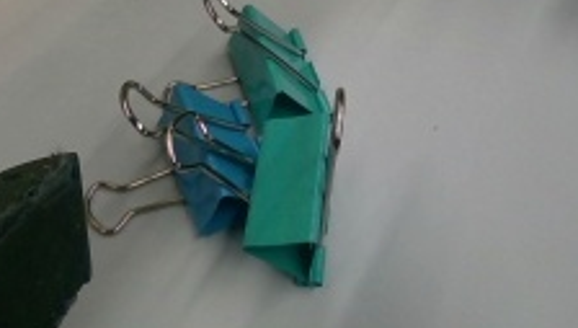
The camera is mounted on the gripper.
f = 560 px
Looking at the blue clip at (212, 176) and point (50, 295), the camera sits closer to point (50, 295).
The distance from the camera to point (514, 272) comes out to 17 cm.
Relative to the camera, point (114, 19) sits at a depth of 21 cm.
When point (277, 153) and point (419, 145) are compared by distance to the camera, the closer is point (277, 153).
From where the picture was taken, point (556, 269) is about 17 cm away.
Point (78, 11) and the blue clip at (212, 176) sit about 11 cm from each other.
